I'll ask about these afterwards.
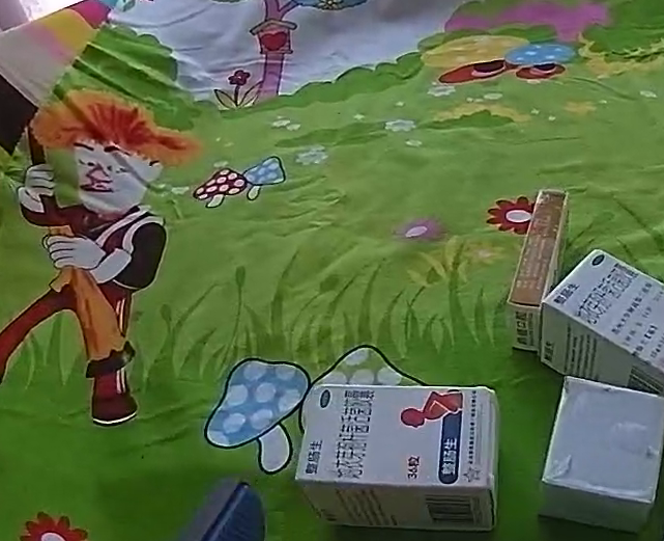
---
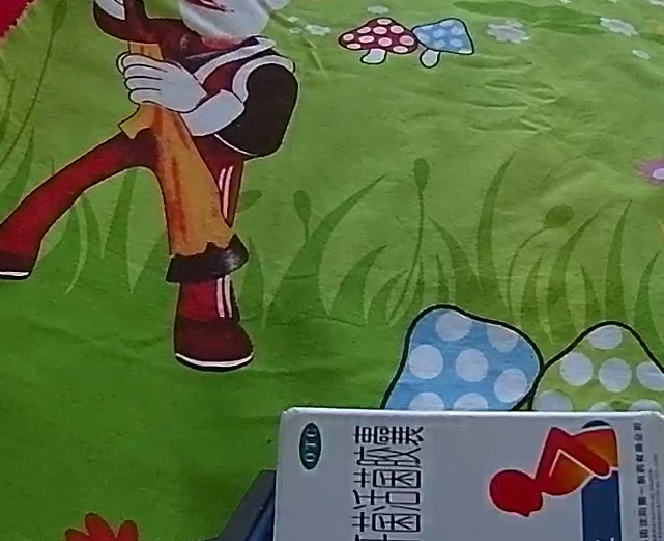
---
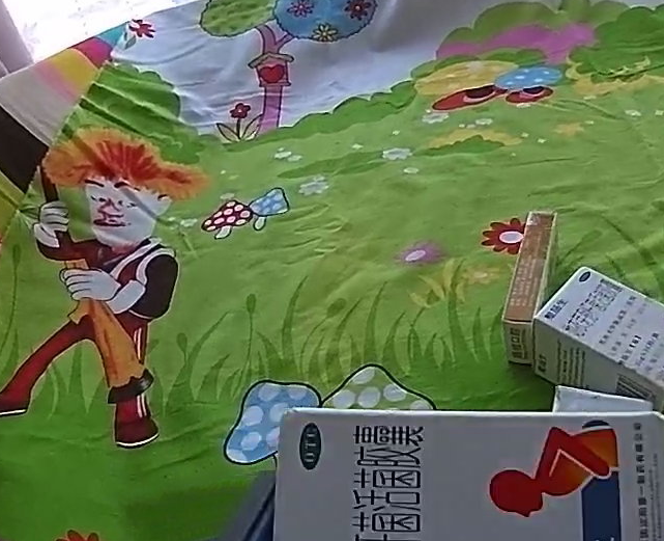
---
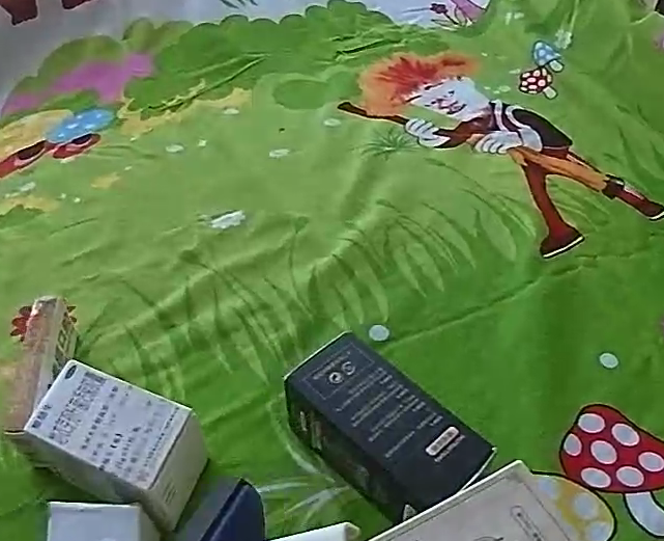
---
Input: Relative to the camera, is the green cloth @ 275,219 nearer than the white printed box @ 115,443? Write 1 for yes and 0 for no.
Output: 0
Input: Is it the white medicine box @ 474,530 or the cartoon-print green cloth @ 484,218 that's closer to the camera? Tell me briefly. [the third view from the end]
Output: The white medicine box, by the look of it.
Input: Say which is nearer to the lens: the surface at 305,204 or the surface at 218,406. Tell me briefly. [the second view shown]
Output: The surface at 218,406, by the look of it.
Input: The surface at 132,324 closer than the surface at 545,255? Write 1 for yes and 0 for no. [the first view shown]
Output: 0
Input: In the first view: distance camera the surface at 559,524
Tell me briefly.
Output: Estimated at 21.7cm.
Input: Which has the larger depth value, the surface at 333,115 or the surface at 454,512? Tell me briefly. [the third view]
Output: The surface at 333,115, by depth.
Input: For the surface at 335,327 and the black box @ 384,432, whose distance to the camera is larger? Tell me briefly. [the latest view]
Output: The surface at 335,327 is further away.
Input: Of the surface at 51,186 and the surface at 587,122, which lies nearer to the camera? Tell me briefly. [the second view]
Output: It's the surface at 51,186.
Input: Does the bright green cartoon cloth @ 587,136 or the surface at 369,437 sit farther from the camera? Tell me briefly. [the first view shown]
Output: The bright green cartoon cloth @ 587,136 is deeper.
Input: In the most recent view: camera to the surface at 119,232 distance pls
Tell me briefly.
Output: 38.6cm.
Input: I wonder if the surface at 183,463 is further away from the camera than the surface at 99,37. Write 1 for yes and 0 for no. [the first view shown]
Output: 0
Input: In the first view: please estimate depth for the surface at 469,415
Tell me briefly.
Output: Close to 21.5cm.
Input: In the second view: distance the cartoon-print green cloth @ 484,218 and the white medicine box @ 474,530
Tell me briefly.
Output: Roughly 15.0cm.
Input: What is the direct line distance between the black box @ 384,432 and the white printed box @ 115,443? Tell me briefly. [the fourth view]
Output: Somewhere around 10.8cm.
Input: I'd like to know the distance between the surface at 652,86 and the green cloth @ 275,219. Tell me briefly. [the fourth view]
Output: About 31.1cm.
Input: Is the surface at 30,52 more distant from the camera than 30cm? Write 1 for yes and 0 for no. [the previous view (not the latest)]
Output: 1
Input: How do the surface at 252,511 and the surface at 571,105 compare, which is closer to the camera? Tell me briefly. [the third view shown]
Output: The surface at 252,511, I think.
